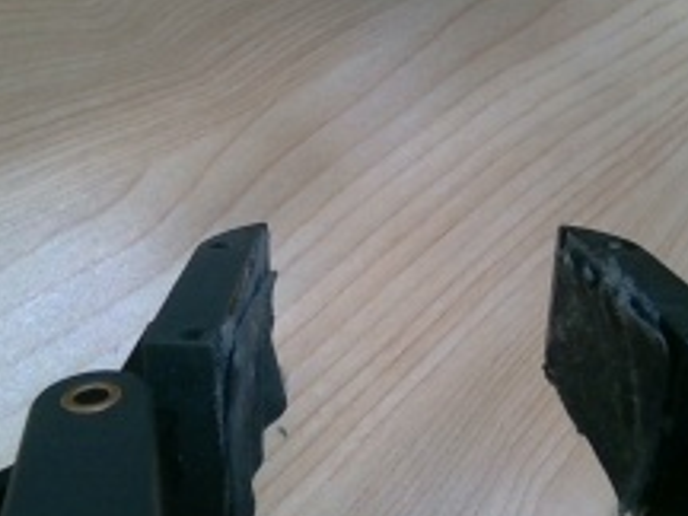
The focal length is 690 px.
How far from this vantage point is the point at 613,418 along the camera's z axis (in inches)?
3.51

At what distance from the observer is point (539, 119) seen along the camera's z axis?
0.729 ft

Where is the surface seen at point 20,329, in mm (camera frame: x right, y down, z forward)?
(-64, 14, 136)

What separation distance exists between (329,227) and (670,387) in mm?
108

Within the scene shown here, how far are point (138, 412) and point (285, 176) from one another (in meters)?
0.112

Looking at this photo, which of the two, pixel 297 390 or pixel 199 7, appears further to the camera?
pixel 199 7

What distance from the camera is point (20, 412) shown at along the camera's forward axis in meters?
0.130

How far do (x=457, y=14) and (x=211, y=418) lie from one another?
0.608 ft

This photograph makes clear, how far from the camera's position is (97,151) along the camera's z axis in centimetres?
15.7

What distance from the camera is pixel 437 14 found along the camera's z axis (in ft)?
0.726

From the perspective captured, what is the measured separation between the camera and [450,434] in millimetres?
166

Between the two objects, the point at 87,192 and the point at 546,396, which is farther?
the point at 546,396

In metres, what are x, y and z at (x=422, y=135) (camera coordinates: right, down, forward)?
(0.022, -0.035, 0.199)

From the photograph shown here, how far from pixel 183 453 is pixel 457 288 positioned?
0.118m

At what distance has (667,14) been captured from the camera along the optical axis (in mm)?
277

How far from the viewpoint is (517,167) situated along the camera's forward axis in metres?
0.210

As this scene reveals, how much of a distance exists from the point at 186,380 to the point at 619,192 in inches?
7.40

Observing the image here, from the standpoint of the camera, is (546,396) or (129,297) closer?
(129,297)

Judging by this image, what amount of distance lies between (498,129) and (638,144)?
0.060 meters

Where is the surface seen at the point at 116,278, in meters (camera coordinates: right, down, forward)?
(-0.049, 0.004, 0.147)

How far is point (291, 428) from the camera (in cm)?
15.1
